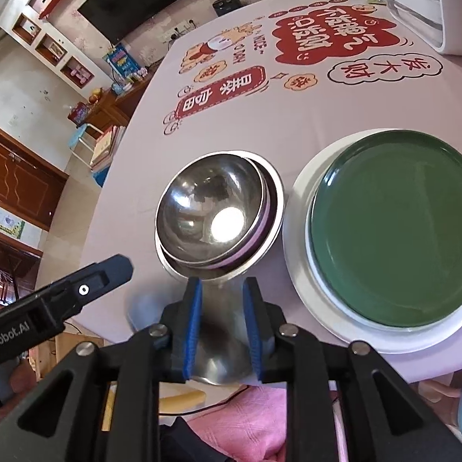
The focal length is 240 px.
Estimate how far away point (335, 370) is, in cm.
6.2
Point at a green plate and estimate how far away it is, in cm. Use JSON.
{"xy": [401, 234], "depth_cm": 15.8}
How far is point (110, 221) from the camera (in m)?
0.431
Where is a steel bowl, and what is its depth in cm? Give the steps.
Pixel: (216, 221)
Endpoints: (174, 261), (246, 158)
Size in the image = √((246 - 174)² + (261 - 158)²) = 126 px
Physical size ≈ 12.0 cm
Depth = focal length · physical size / size in the image = 240 · 12.0 / 126 = 22.9 cm
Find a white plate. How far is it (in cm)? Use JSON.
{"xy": [299, 265], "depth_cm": 20.6}
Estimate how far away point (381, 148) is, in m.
0.184
